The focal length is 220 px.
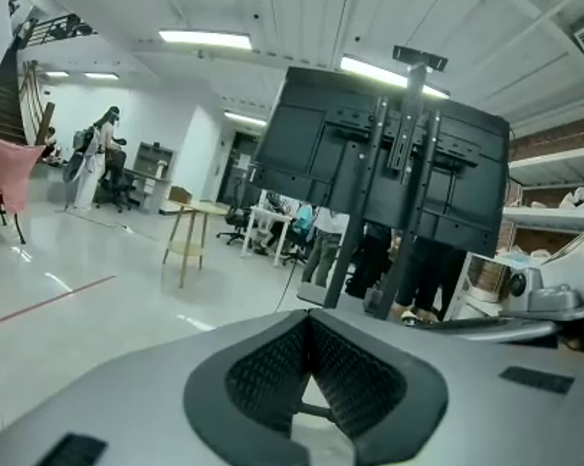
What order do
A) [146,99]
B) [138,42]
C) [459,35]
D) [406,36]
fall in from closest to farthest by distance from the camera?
1. [459,35]
2. [406,36]
3. [138,42]
4. [146,99]

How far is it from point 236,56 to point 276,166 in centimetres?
266.0

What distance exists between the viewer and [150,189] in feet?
11.814

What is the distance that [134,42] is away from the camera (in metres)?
2.319

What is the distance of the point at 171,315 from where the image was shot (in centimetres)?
139.8

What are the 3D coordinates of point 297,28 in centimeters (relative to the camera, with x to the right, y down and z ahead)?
(3.4, -225.8, 179.2)

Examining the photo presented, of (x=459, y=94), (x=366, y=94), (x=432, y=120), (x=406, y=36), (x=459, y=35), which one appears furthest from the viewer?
(x=459, y=94)

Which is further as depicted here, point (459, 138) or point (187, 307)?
point (187, 307)

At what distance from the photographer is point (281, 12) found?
1593 millimetres

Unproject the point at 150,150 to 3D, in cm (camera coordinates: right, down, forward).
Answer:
(-290.3, -160.9, 378.8)

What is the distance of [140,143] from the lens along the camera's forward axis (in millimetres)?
3753

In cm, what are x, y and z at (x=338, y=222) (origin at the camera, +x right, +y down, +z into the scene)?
(50.8, -11.3, 232.6)

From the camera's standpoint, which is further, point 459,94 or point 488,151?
point 459,94

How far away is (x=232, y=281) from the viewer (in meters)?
2.299

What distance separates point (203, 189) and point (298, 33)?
383.1cm

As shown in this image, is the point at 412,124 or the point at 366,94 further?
the point at 366,94

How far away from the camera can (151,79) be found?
353.5 cm

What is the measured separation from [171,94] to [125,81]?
4.325 ft

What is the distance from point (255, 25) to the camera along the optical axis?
1848mm

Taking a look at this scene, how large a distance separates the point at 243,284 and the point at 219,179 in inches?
128.11

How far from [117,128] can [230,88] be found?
2651 millimetres

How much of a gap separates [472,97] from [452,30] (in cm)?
107.6

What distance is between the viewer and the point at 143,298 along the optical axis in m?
1.438
